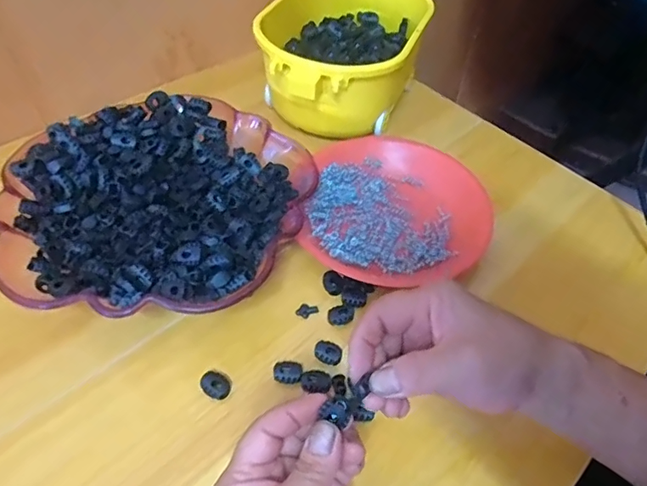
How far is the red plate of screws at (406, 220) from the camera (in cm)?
49.1
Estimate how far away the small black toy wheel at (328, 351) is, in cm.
38.9
